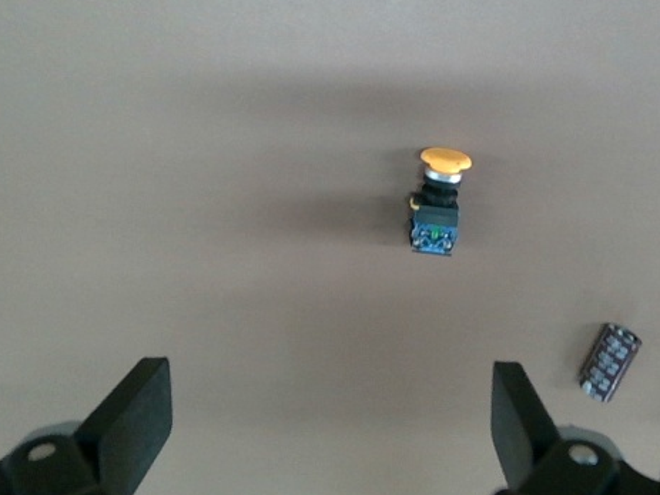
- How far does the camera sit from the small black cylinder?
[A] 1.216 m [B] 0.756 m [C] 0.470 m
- [C] 0.470 m
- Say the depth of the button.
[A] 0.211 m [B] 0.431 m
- [B] 0.431 m
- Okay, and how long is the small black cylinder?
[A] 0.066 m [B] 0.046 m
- [A] 0.066 m
